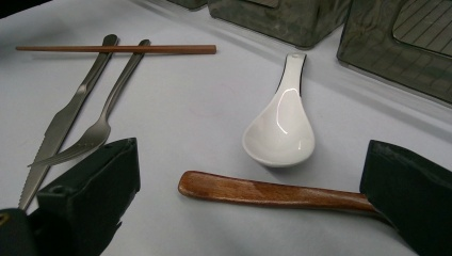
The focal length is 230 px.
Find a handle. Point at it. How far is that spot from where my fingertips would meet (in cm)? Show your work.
Where the fingertips would meet: at (244, 141), depth ≈ 11.2 cm
Handle: at (272, 192), depth ≈ 12.8 cm
Forward = object depth - fingertip depth = 12.8 - 11.2 = 1.6 cm
Right of the fingertips ≈ 1.7 cm
Down from the fingertips ≈ 2.9 cm
Straight-line distance = √(forward² + right² + down²) = √(1.6² + 1.7² + 2.9²) = 3.7 cm
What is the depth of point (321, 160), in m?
0.142
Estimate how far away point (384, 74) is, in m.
0.174
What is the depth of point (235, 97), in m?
0.190
